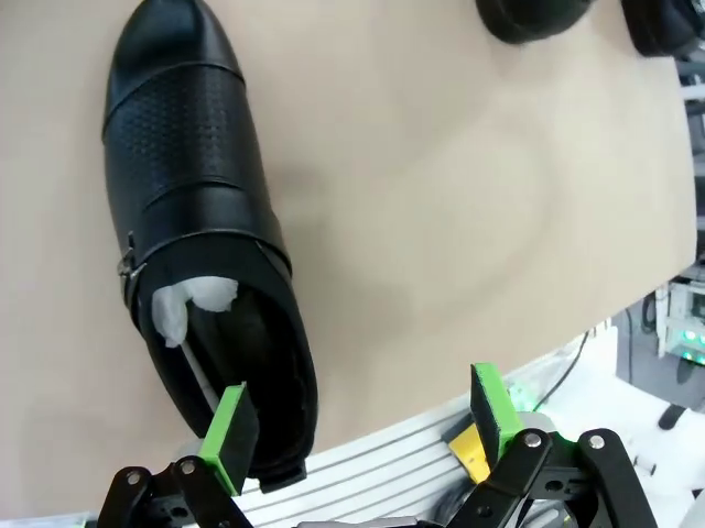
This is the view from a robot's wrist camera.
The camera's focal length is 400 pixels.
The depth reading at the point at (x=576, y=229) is 32.4 centimetres.
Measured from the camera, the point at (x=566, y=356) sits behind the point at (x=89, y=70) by 31.9 centimetres.
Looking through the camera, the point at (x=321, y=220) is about 25.0 centimetres away.
